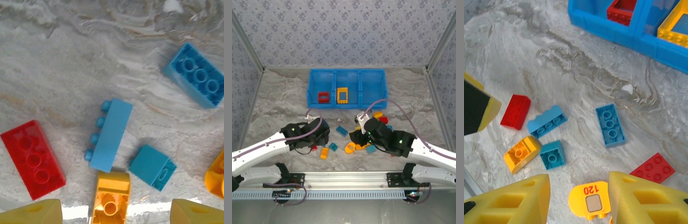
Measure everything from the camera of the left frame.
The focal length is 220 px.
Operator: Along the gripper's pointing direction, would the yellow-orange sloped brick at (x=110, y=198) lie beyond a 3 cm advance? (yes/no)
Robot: yes
